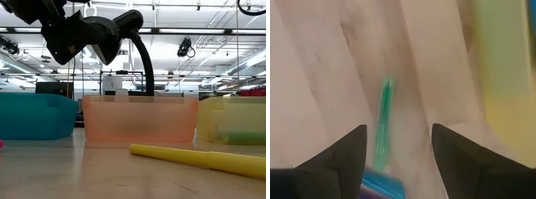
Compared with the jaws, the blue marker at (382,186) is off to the left.
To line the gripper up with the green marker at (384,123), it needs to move 1.0 cm left.
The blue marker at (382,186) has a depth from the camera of 18.2 cm.
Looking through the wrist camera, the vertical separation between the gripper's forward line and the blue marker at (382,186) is 8.9 cm down.
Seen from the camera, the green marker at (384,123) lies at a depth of 16.7 cm.
